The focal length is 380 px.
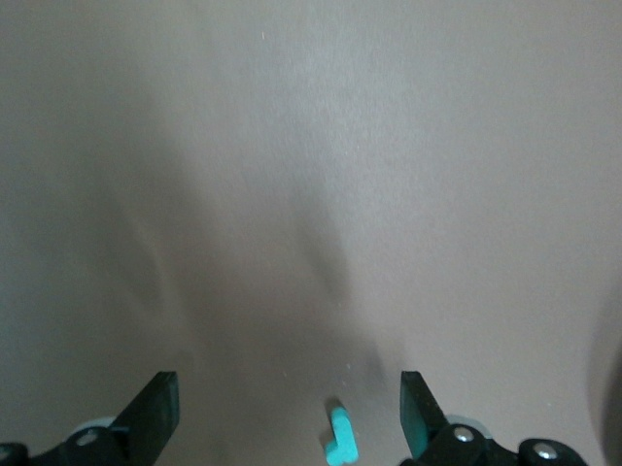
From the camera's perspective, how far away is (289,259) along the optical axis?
7.20 inches

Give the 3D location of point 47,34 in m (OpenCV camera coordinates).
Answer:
(-0.121, -0.092, 0.170)

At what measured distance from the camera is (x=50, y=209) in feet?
0.58

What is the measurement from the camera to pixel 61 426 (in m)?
0.19

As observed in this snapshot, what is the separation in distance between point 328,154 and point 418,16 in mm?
77

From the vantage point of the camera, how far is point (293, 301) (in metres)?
0.18

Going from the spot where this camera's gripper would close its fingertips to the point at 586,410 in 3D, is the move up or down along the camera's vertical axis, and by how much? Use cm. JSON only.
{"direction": "down", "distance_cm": 2.9}

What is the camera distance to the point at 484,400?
0.19 meters

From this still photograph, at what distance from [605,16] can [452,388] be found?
196 millimetres

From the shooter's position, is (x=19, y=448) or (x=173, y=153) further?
(x=173, y=153)

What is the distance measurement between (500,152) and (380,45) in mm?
77

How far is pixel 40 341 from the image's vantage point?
0.598 feet

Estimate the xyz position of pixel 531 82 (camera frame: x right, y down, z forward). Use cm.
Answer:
(10.5, -7.5, 18.0)

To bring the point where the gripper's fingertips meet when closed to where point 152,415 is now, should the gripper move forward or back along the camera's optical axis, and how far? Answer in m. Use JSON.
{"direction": "back", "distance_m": 0.038}

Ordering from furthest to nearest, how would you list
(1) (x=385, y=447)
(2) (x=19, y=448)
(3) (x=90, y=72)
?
(1) (x=385, y=447) → (3) (x=90, y=72) → (2) (x=19, y=448)

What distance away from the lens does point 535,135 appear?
18.2cm

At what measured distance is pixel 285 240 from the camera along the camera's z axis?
182mm

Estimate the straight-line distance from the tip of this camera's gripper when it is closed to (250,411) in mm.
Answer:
41

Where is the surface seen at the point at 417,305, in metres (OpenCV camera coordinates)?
(0.051, 0.034, 0.187)

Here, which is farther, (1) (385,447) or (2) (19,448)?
(1) (385,447)

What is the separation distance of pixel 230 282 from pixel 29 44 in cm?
14.2

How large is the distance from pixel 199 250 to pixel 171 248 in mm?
14

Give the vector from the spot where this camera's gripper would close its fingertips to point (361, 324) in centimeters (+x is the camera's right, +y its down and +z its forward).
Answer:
(3.4, -1.9, 2.3)

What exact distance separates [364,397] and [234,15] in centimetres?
19.5

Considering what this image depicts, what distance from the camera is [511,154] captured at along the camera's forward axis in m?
0.18

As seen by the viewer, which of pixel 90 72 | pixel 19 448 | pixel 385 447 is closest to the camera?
pixel 19 448
